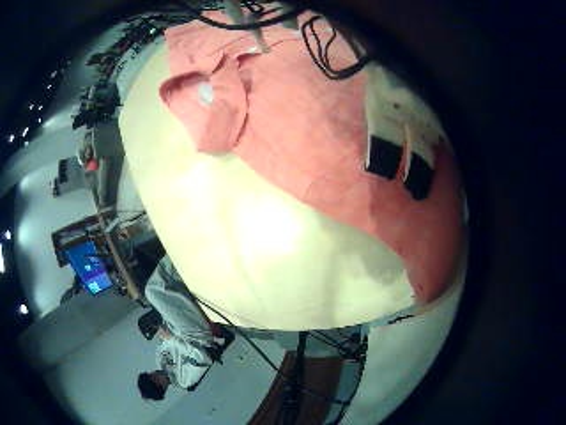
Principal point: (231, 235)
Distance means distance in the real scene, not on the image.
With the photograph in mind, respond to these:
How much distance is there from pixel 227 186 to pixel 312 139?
0.361 feet

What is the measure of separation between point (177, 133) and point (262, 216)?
191 millimetres

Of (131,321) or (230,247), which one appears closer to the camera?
(230,247)

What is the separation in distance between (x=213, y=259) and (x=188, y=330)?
0.845 meters

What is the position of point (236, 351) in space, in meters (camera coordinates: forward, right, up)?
(1.323, 0.058, -1.456)

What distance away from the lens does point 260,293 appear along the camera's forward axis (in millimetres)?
202

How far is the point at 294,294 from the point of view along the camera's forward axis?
0.556 feet

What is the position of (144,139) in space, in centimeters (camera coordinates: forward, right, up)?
(22.2, -19.9, 22.0)

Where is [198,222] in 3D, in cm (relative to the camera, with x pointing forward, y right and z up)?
(21.7, -5.4, 2.2)

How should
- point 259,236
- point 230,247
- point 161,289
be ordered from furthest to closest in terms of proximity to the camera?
point 161,289, point 230,247, point 259,236

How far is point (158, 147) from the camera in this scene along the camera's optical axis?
207 millimetres

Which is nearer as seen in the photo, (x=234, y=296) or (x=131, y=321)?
(x=234, y=296)

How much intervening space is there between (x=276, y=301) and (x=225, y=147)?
22.8 cm

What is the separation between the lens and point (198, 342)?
0.764 meters

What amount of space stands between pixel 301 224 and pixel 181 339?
3.469 feet

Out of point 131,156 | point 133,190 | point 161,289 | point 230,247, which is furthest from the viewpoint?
point 133,190

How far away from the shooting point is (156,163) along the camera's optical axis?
0.226m

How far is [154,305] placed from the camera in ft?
2.381

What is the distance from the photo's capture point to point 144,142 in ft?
0.742

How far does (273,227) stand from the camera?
153 mm

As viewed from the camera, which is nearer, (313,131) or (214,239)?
(313,131)

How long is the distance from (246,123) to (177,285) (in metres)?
0.962

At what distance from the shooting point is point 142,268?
1818mm
